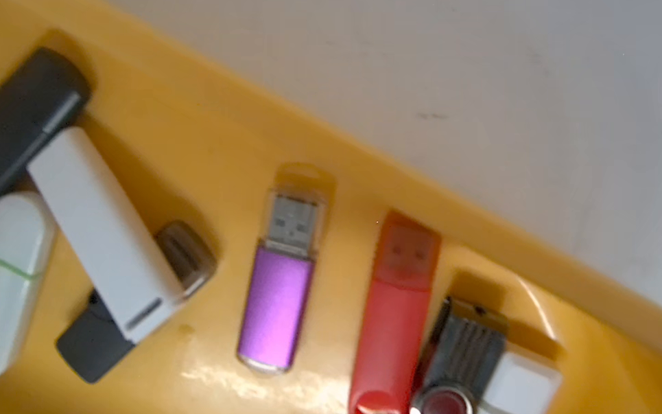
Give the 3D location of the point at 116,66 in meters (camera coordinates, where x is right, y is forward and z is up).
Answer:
(-0.060, 0.130, 0.037)

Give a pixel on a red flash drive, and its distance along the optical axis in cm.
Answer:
(394, 313), 13.0 cm

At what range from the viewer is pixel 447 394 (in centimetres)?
13.1

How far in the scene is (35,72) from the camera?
0.125m

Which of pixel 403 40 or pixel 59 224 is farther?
pixel 59 224

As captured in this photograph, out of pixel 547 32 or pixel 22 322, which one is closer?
pixel 547 32

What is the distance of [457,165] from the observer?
0.418 feet

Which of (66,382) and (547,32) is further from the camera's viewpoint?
(66,382)

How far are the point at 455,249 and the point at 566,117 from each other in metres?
0.045

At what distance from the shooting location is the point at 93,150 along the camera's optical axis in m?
0.131

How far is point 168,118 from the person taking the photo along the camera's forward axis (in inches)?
5.19

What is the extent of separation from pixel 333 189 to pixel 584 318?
0.257 ft

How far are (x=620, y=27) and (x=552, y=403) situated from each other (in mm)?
100

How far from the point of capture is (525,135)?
12.4 cm

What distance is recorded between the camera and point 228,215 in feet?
0.453

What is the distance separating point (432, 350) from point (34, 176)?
120 millimetres

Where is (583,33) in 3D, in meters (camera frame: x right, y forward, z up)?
(0.066, 0.116, 0.042)

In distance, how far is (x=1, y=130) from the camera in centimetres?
13.0
